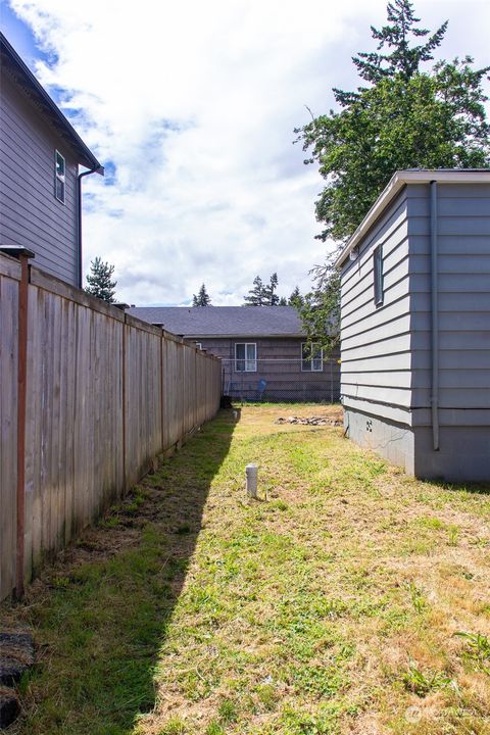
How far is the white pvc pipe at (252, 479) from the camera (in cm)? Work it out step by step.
Edge pixels: (251, 463), (251, 498)
Actual span: about 33.8 cm
Apparent span = 498 - 463 = 35 px
Focal length: about 450 px
Distance from the camera = focal length * actual span / apparent span = 450 * 33.8 / 35 = 434.6 cm
